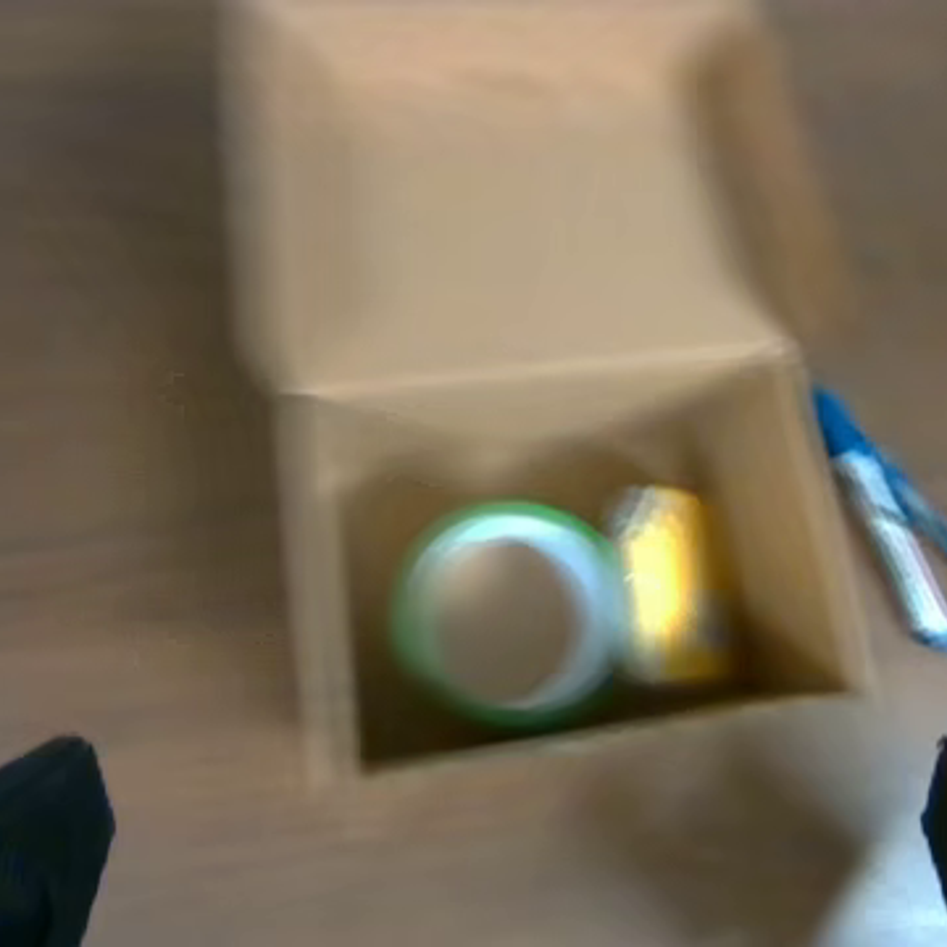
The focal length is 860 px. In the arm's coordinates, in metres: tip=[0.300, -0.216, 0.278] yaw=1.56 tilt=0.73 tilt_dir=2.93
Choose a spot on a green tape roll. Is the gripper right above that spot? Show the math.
Green tape roll: at (495, 524)
Going straight down, the gripper lands at: (408, 715)
Error right in the picture: about 0.031 m
Error up in the picture: about 0.077 m
Picture right, in the arm's axes = (cos(yaw), sin(yaw)) = (cos(1.56), sin(1.56)) = (0.011, 1.000)
Picture up, in the arm's axes = (-sin(yaw), cos(yaw)) = (-1.000, 0.011)
Move = error right * picture right + error up * picture up = 0.031 * (0.011, 1.000) + 0.077 * (-1.000, 0.011) = (-0.077, 0.032) m
Goal = tip + move = (0.300, -0.216) + (-0.077, 0.032) = (0.223, -0.184) m
Distance to move = sqrt((-0.077)^2 + 0.032^2) = 0.083 m
Lined up (within 0.02 m)? 0.083 >= 0.02, so no
